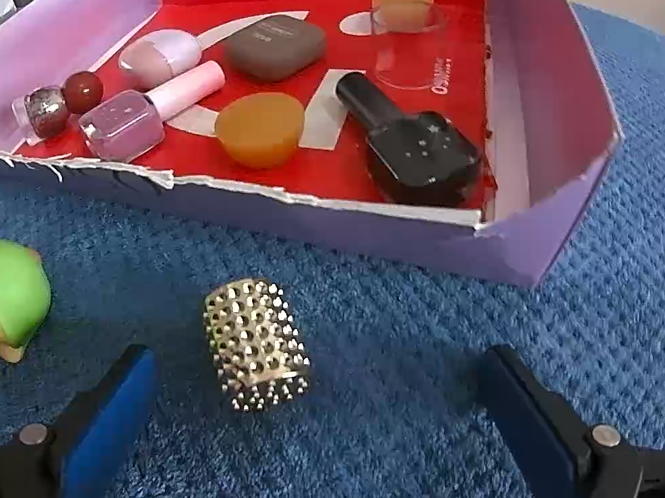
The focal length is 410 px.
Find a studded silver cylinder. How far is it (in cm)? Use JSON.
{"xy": [257, 346], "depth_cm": 10.3}
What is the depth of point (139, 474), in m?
0.100
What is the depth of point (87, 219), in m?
0.164
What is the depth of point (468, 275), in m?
0.129
